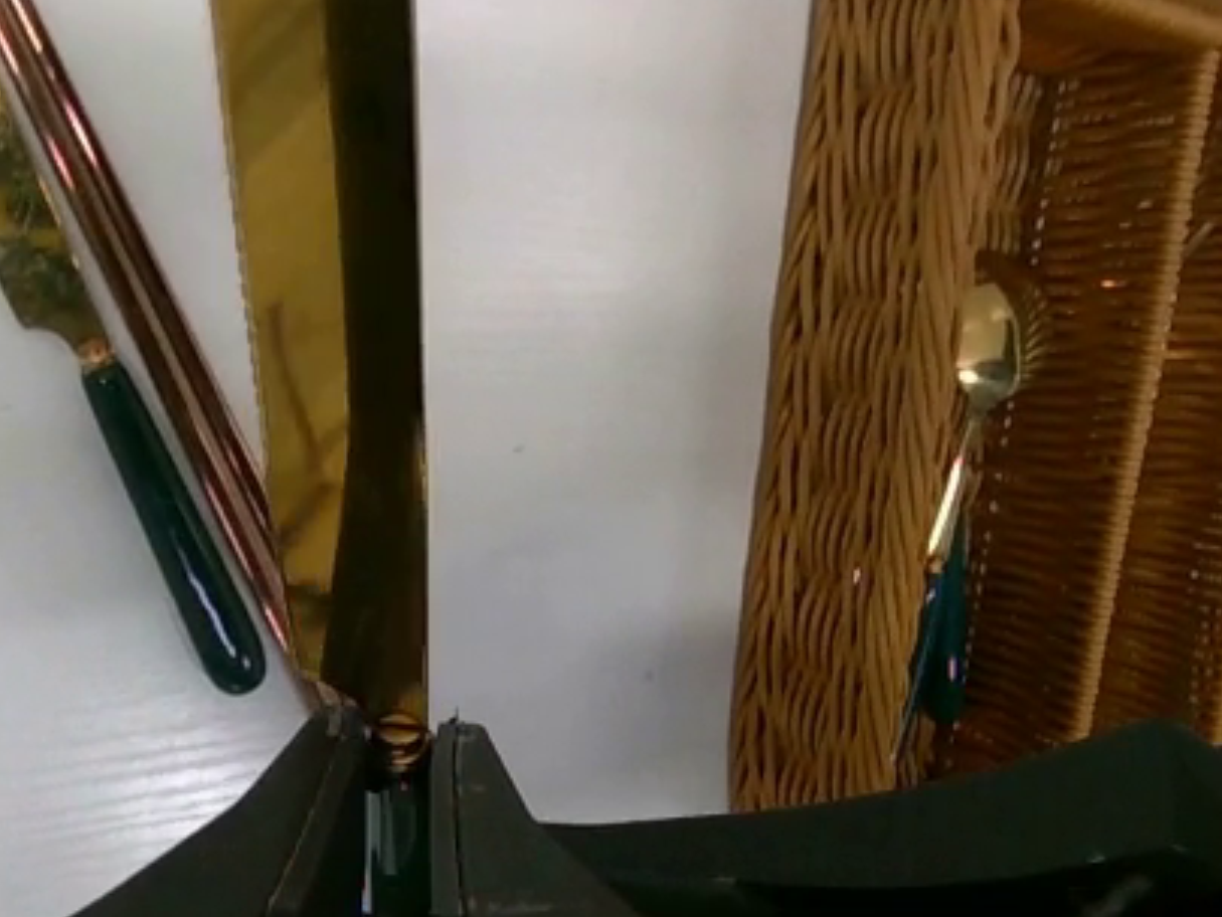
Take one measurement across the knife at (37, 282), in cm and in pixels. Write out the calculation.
True size ≈ 1.6 cm
Edge pixels: (7, 296), (78, 263)
Size in pixels = sqrt((78 - 7)^2 + (296 - 263)^2) = 78 px
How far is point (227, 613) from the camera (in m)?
0.272
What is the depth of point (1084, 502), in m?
0.364
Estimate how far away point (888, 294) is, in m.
0.307
